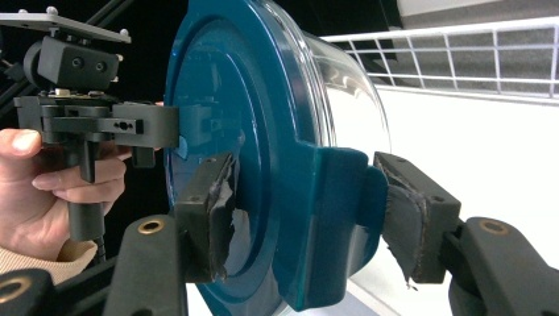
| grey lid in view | Nope |
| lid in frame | Yep |
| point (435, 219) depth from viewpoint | 2.6 inches |
